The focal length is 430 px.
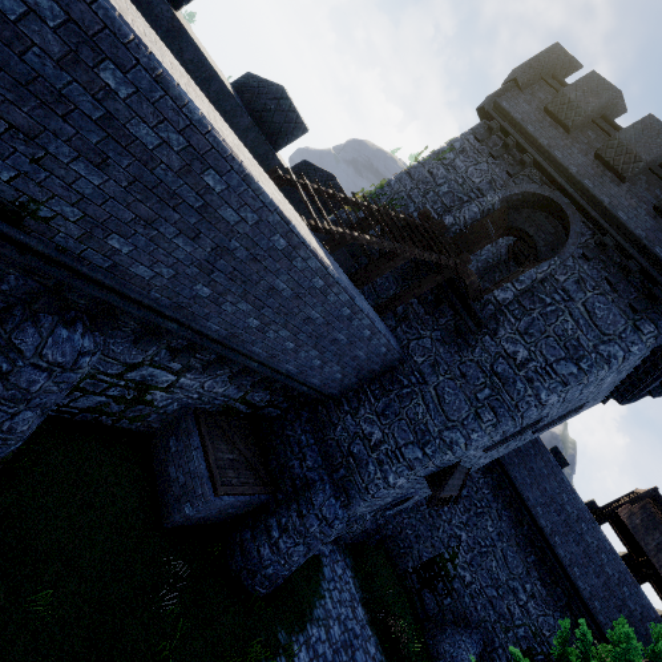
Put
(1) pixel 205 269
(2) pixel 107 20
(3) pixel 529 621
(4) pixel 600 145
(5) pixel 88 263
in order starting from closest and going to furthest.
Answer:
(2) pixel 107 20 → (5) pixel 88 263 → (1) pixel 205 269 → (4) pixel 600 145 → (3) pixel 529 621

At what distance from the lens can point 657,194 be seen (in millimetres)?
11631

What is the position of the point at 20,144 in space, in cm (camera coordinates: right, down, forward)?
(-302, -184, 428)

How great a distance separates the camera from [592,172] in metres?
12.6

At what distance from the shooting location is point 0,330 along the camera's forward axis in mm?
6495

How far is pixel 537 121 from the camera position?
546 inches

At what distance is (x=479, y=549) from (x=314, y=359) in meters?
18.7

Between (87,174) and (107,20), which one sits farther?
(87,174)

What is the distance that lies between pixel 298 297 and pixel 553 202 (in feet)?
33.0

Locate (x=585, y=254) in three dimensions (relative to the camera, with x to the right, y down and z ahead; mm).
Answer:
(7630, -2303, 12174)

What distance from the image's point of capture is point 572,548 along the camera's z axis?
69.5 feet

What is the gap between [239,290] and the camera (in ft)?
24.4

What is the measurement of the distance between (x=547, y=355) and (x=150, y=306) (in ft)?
34.1

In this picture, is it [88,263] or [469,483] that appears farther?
[469,483]

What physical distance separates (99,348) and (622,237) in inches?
531

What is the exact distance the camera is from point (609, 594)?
2007 centimetres

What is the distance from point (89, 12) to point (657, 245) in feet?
44.3

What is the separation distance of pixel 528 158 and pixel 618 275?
4.96 meters

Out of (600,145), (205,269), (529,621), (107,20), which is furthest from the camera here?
(529,621)

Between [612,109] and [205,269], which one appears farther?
[612,109]

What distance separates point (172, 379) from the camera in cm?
994

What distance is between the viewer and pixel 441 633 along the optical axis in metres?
22.3

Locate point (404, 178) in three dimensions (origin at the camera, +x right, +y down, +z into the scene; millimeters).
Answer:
(2827, -5812, 15772)
